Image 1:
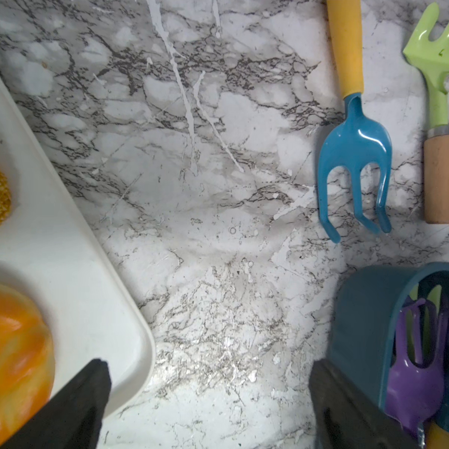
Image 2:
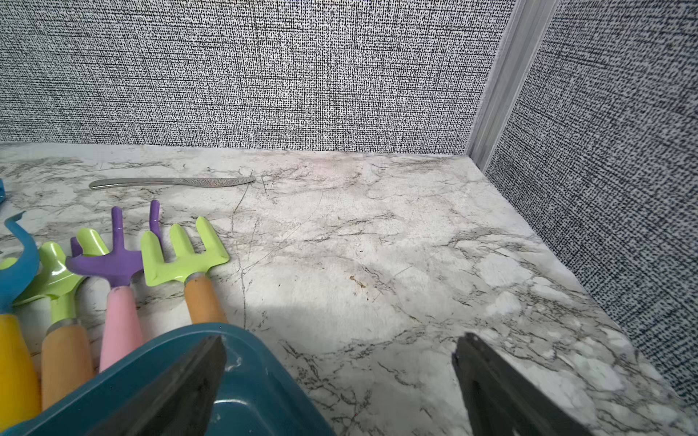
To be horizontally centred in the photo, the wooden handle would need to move right.
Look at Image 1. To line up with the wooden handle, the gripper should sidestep right.
